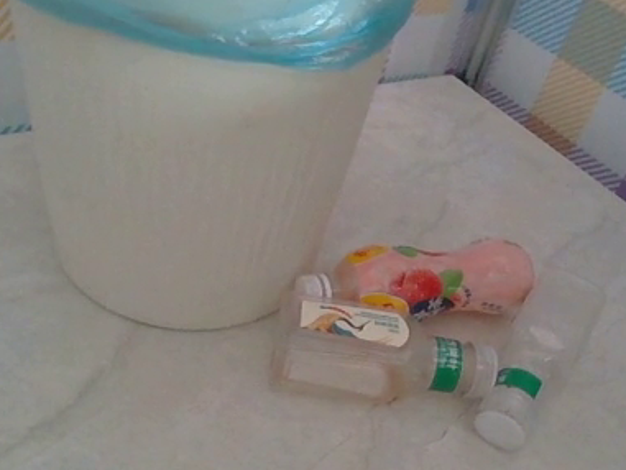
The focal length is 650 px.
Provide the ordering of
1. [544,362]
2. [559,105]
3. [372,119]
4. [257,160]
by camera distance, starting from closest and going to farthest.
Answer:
[257,160] → [544,362] → [372,119] → [559,105]

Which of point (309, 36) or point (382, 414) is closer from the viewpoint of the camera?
point (309, 36)

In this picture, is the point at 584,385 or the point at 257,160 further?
the point at 584,385

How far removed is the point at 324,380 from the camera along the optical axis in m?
0.46

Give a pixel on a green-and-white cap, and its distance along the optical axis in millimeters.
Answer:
[524,390], 447 millimeters

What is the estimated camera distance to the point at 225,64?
1.095 ft

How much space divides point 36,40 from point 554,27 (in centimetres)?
74.2

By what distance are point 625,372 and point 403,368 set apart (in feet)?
0.77

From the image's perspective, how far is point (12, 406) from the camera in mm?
411

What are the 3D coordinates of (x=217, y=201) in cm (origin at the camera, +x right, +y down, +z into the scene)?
(-5.8, -2.0, 40.2)

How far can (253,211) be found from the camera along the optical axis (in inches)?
16.44

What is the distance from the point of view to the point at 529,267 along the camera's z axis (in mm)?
540

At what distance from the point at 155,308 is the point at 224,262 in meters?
0.07

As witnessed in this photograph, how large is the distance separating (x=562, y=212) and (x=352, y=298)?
1.178ft

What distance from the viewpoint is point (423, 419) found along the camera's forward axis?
0.46 metres

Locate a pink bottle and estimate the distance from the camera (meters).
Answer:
(469, 273), 0.516 meters

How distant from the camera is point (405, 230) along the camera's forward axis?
25.31 inches

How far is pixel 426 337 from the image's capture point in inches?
18.04

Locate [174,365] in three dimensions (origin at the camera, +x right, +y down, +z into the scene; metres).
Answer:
(-0.099, 0.094, 0.461)

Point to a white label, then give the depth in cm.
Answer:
(355, 324), 44.3 cm
